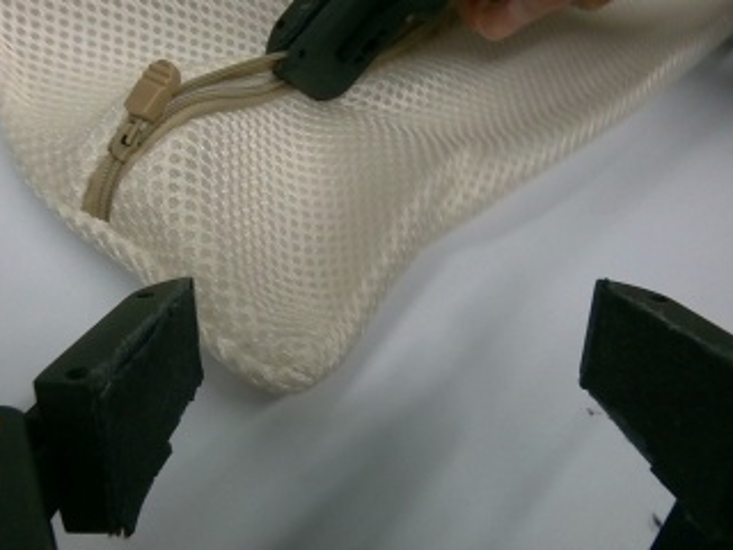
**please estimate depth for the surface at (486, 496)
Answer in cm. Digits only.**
12.8

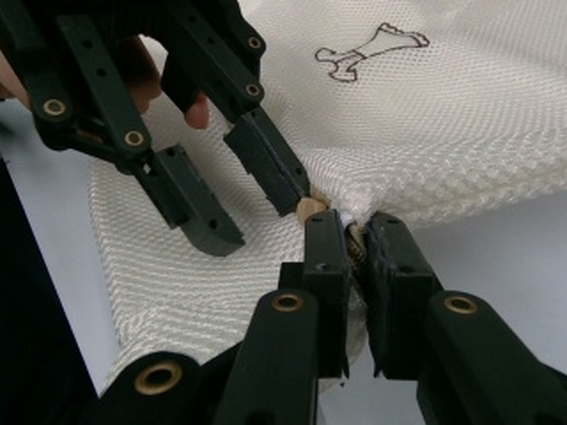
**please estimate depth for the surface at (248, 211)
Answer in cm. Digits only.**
17.2

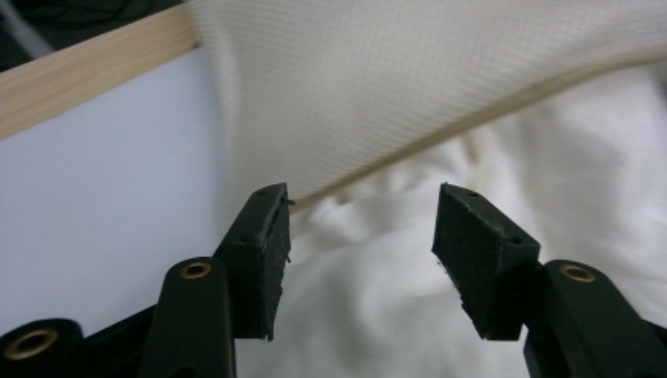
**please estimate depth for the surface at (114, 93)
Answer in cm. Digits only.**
25.9

